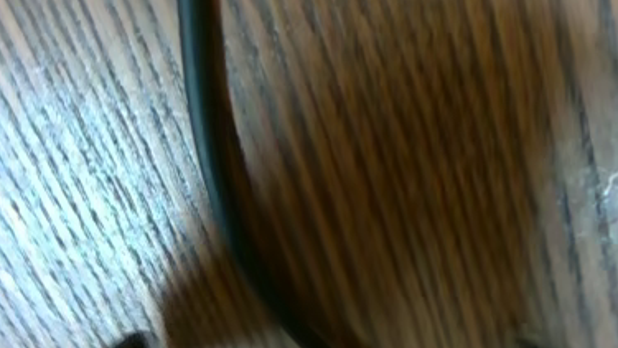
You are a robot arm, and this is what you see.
What is the distance between the camera and the surface at (603, 195)?
(A) 4.3 centimetres (B) 29.1 centimetres (C) 15.3 centimetres (D) 8.1 centimetres
-> D
For this image, determine the depth of the surface at (165, 104).
(A) 8.4 centimetres (B) 16.4 centimetres (C) 62.9 centimetres (D) 32.1 centimetres
-> A
What distance separates the surface at (603, 195) from the surface at (142, 89)?
(A) 3.5 centimetres (B) 5.1 centimetres (C) 7.3 centimetres (D) 2.4 centimetres
-> C
